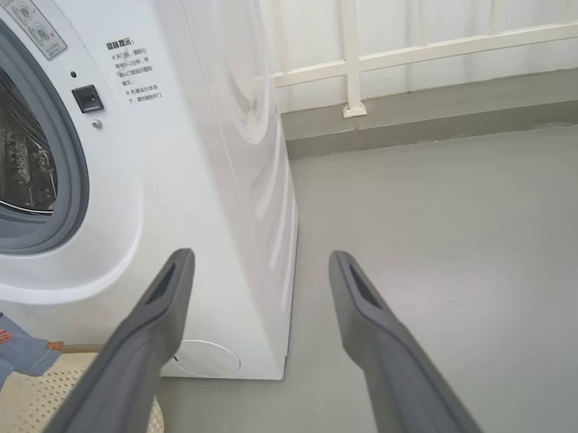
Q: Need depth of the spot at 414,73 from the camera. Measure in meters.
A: about 1.036 meters
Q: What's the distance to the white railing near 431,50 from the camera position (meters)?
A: about 0.926 meters
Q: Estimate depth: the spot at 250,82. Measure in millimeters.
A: about 418 millimeters
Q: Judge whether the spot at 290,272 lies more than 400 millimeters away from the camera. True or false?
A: true
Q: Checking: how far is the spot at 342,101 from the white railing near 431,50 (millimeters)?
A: about 266 millimeters
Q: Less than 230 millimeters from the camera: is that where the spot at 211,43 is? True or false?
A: false
